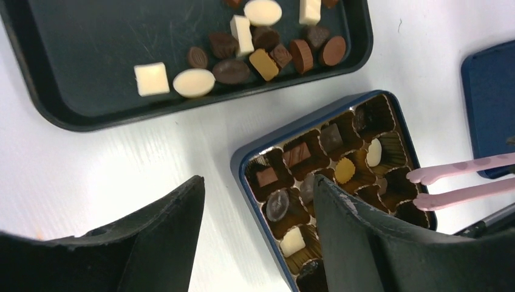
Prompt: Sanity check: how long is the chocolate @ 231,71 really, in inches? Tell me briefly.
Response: It measures roughly 1.5 inches.

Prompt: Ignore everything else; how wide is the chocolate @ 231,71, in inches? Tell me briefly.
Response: Around 1.0 inches, I'd say.

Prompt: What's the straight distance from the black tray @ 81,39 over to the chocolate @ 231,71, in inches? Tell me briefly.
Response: Around 5.6 inches, point to point.

